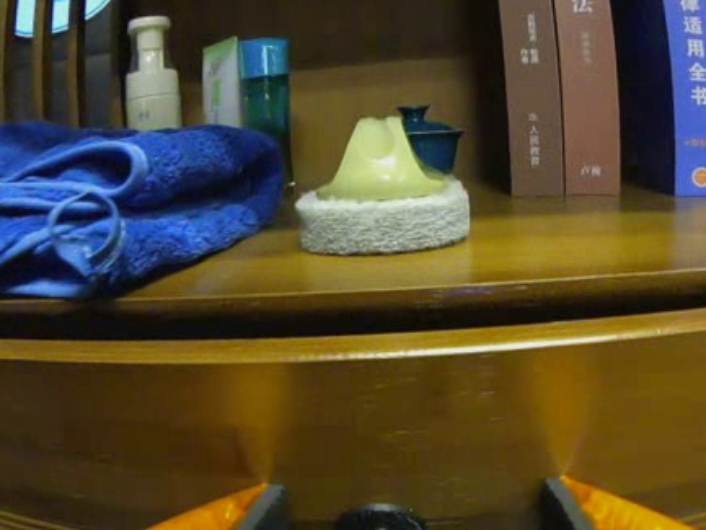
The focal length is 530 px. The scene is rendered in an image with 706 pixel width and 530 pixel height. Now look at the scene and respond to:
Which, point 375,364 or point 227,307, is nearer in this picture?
point 375,364

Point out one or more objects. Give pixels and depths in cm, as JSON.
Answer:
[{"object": "drawer", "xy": [403, 428], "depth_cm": 12.6}, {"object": "countertop", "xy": [664, 242], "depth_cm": 18.2}]

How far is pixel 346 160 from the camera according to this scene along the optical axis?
0.21m

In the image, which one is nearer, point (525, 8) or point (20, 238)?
point (20, 238)

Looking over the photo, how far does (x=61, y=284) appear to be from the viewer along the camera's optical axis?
0.17m

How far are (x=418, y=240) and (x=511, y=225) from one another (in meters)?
0.06

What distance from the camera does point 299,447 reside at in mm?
129

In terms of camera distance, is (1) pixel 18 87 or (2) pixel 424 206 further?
(1) pixel 18 87

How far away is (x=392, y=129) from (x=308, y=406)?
142mm

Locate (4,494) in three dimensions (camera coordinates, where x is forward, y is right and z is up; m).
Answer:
(0.149, -0.134, -0.095)

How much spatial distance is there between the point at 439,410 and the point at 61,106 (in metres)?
0.41

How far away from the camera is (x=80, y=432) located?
0.14 metres

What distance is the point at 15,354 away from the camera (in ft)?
0.44

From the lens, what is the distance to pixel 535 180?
1.058 feet

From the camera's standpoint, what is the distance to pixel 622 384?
0.388ft

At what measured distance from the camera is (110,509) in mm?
143

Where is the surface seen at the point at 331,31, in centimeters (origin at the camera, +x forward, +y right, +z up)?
(45.3, -2.5, 24.7)

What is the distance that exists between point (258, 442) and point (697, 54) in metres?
0.34
